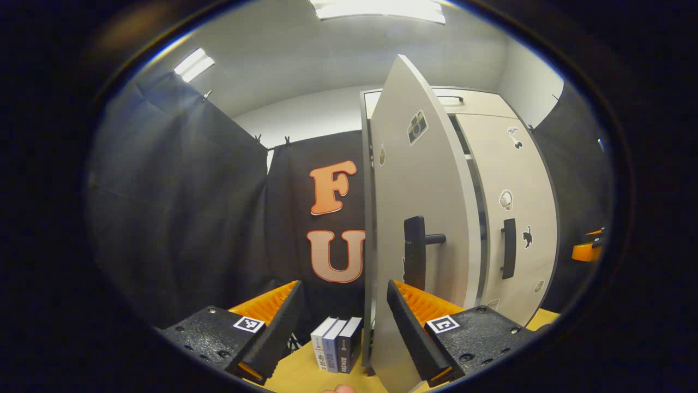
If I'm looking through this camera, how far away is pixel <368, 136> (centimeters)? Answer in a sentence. The camera is separated from pixel <368, 136> by 42.3cm.
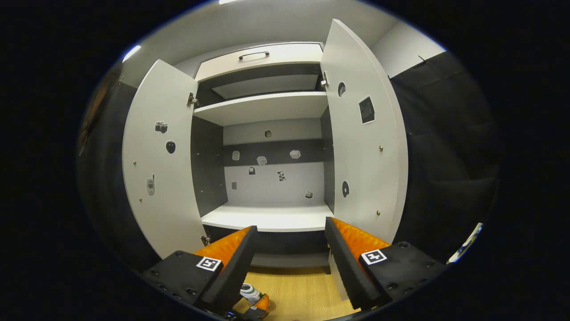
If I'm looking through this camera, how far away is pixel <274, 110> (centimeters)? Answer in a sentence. The camera is separated from pixel <274, 110> by 49.0cm.
